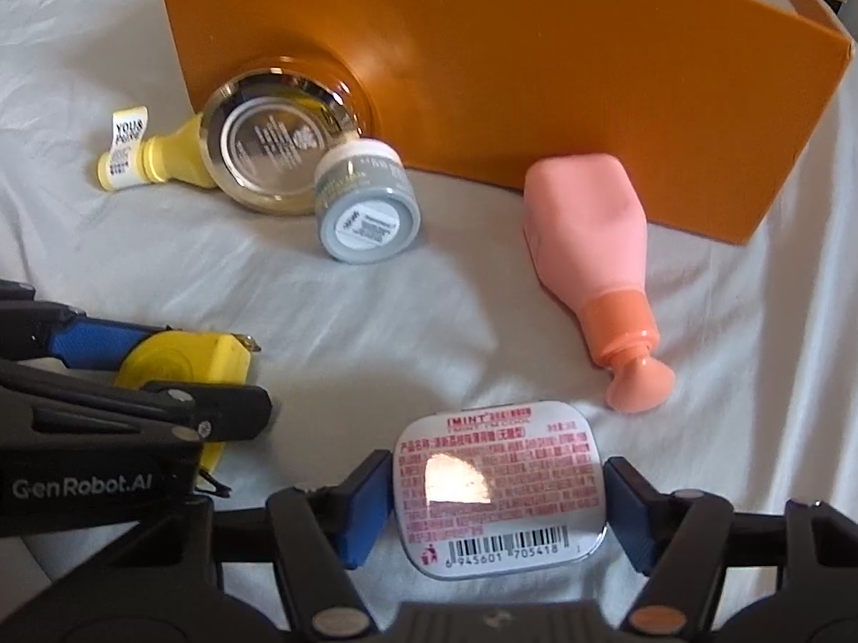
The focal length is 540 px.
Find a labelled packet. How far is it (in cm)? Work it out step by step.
Location: (495, 490)
Endpoints: (395, 502), (602, 478)
Size in pixels = √((602 - 395)² + (502 - 478)²) = 208 px
Physical size ≈ 5.1 cm
Depth = focal length · physical size / size in pixels = 540 · 5.1 / 208 = 13.2 cm
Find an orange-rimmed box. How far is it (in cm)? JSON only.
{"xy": [508, 19], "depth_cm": 17.4}
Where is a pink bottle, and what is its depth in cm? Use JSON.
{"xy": [583, 208], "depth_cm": 19.3}
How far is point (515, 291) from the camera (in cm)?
21.7
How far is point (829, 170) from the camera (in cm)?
29.3
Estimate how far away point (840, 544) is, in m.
0.071
